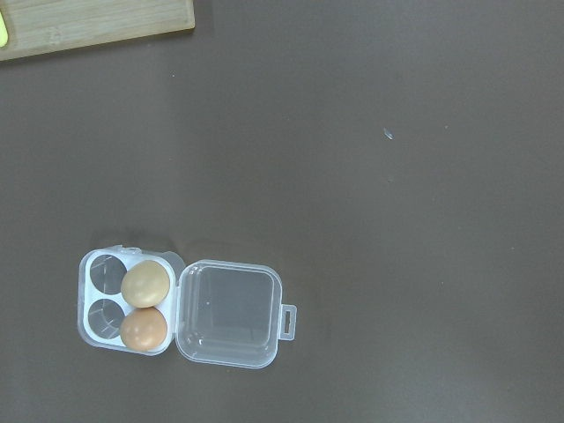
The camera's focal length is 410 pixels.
- The spot at (163, 28) is how far from the camera? A rough figure will do. Say it as you would aloud.
- thirty-nine centimetres
- Please determine whether the spot at (387, 265) is closer to the camera than the spot at (3, 318).
- yes
- In terms of distance from the camera, does the spot at (517, 230) exceed the spot at (100, 374)?
- no
- From the camera, how far is the spot at (546, 325)? A rough figure will do. Say it as you would aloud.
- thirty-eight centimetres
- The spot at (206, 270): less than 60 centimetres from camera?
- yes
- How long would a straight line from the spot at (206, 270) to the spot at (387, 265) be? A rough figure will do. Say it as you would aloud.
- eighteen centimetres
